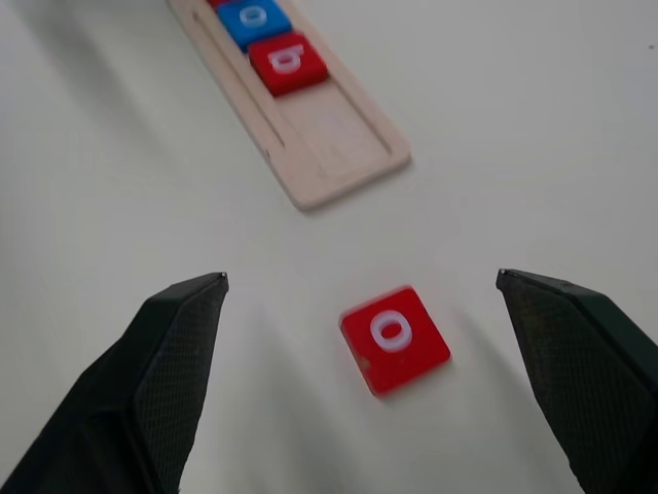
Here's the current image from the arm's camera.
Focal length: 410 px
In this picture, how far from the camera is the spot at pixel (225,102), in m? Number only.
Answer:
0.205
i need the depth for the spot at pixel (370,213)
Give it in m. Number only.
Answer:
0.184
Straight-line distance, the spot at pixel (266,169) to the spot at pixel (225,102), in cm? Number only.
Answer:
4.5
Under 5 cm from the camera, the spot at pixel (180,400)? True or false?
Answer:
False.
